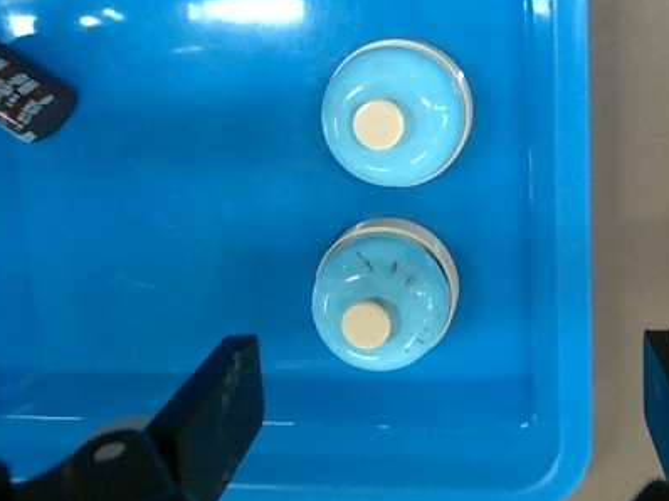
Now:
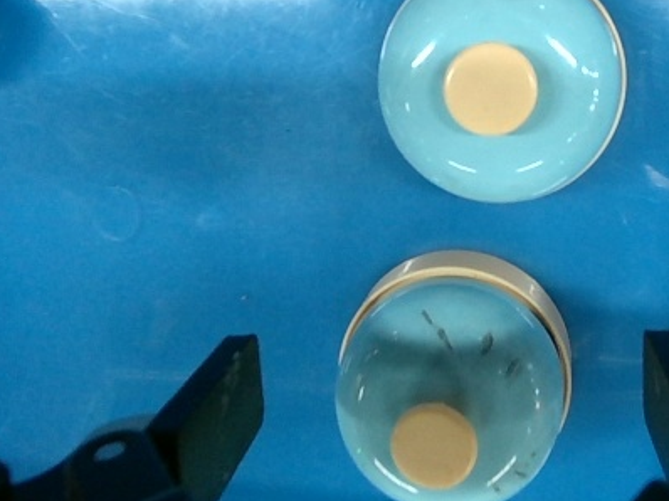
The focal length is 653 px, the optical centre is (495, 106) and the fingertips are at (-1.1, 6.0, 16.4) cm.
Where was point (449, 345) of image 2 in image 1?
[372, 269]
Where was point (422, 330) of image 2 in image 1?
[357, 262]
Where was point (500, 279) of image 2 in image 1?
[405, 232]
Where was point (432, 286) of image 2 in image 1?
[363, 238]
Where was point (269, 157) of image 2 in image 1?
[263, 167]
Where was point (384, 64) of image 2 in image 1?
[323, 111]
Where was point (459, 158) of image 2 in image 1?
[371, 163]
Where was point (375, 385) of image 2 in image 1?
[332, 295]
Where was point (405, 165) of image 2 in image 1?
[343, 168]
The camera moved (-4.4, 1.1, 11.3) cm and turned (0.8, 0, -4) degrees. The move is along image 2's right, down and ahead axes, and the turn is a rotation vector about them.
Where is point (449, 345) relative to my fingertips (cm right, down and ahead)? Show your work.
Same point in image 1: (372, 269)
Lens distortion: small
Without the rotation = (372, 269) rotated by (-0.8, 0, 4) degrees = (360, 270)
Disparity in x = 360 - 449 = -89 px
Pixels from centre = 360 - 495 = -135 px
Depth = (focal length * move right - pixels from centre * move ahead) / disparity = (653 * (-4.4) - (-135) * 11.3) / (-89) = (-2873.2 - (-1525.5)) / (-89) = -1347.7 / (-89) = 15.1 cm
Right of the camera = (x - centre x) * depth / focal length = (449 - 495) * 15.1 / 653 = -1.1 cm
Down from the camera = (y - centre y) * depth / focal length = (345 - 106) * 15.1 / 653 = 5.5 cm
From the fingertips = (right, down, depth) - fingertips = (-1.1, 5.5, 15.1) - (-1.1, 6.0, 16.4) = (0.0, -0.5, -1.3) cm
Between the fingers? yes
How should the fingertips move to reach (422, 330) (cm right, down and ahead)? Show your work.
Same point in image 1: (357, 262)
Lens distortion: small
Without the rotation = (357, 262) rotated by (-0.8, 0, 4) degrees = (346, 262)
Disparity in x = 346 - 422 = -76 px
Pixels from centre = 346 - 495 = -149 px
Depth = (focal length * move right - pixels from centre * move ahead) / disparity = (653 * (-4.4) - (-149) * 11.3) / (-76) = (-2873.2 - (-1683.7)) / (-76) = -1189.5 / (-76) = 15.7 cm
Right of the camera = (x - centre x) * depth / focal length = (422 - 495) * 15.7 / 653 = -1.8 cm
Down from the camera = (y - centre y) * depth / focal length = (330 - 106) * 15.7 / 653 = 5.4 cm
From the fingertips = (right, down, depth) - fingertips = (-1.8, 5.4, 15.7) - (-1.1, 6.0, 16.4) = (-0.7, -0.6, -0.7) cm
Between the fingers? yes
